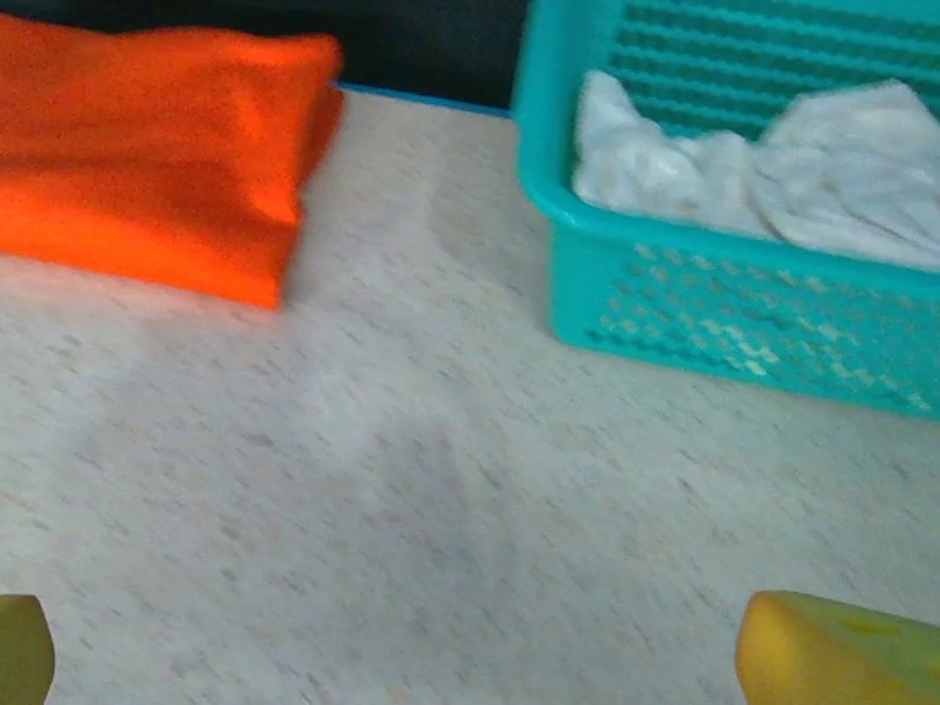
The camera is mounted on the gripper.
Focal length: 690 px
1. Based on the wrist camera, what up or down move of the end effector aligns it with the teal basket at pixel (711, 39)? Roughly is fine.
up 7 centimetres
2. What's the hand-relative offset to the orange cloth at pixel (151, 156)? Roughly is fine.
left 13 centimetres; up 1 centimetre; forward 31 centimetres
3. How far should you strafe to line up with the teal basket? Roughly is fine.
right 19 centimetres
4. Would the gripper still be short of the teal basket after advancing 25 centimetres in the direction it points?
yep
